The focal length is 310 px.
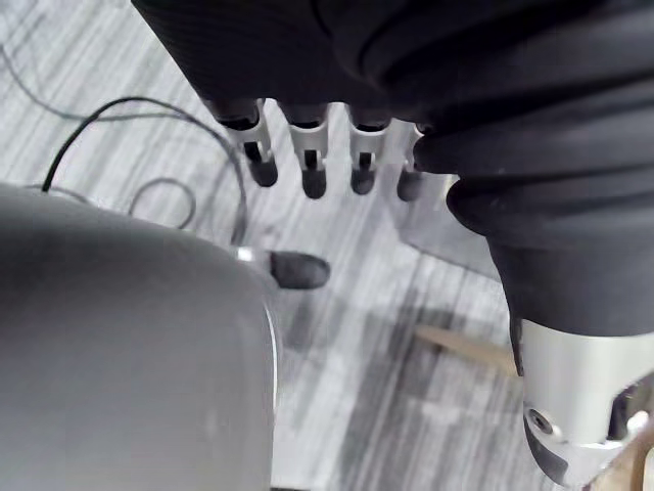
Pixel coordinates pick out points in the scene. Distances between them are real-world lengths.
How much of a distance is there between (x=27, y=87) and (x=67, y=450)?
744 mm

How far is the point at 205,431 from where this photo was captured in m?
0.145

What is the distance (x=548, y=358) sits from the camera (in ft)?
0.254

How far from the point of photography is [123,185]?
547 mm

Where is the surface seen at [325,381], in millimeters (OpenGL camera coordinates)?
(-18, -227, -559)

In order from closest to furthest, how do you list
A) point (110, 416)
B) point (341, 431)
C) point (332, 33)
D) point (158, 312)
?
point (332, 33), point (110, 416), point (158, 312), point (341, 431)

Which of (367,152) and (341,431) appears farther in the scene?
(341,431)

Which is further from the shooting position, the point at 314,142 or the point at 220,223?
the point at 220,223

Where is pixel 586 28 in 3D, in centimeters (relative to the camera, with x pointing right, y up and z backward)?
(3.1, 2.8, -3.8)

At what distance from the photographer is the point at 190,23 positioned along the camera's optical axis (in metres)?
0.069

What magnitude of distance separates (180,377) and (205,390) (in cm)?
1.9

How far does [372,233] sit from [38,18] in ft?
2.455

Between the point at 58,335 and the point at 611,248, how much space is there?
14.6 cm

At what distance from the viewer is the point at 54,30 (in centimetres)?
56.8

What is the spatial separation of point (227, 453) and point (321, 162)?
162mm

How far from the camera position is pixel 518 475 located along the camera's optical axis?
599mm

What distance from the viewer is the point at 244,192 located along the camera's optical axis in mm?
583

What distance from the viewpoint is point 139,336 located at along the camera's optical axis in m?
0.126

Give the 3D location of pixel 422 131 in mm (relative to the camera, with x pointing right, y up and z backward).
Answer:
(20, 28, -70)

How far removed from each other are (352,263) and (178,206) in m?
0.334

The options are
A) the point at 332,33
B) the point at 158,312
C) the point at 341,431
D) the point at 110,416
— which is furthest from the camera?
the point at 341,431

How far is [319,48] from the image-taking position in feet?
0.239
